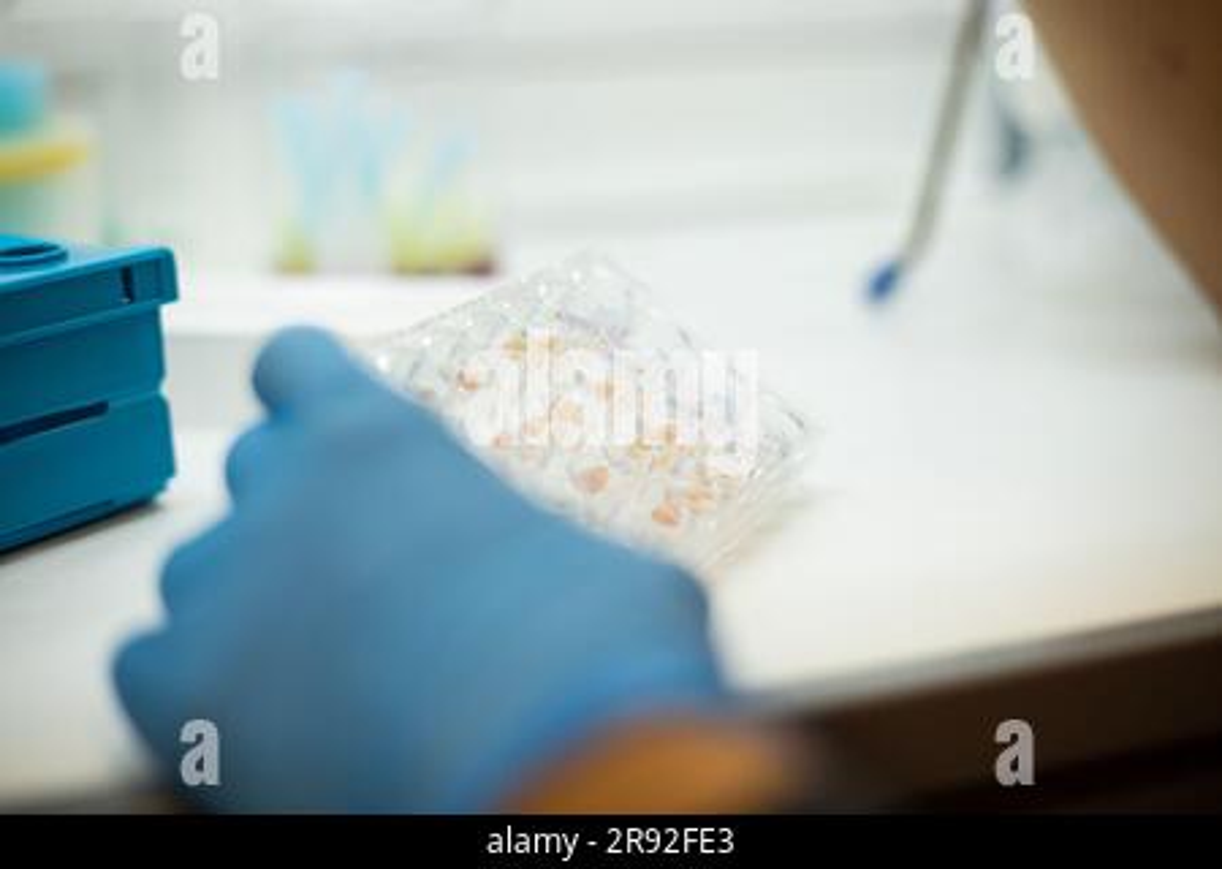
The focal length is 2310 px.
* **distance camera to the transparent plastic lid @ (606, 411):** 0.59 m
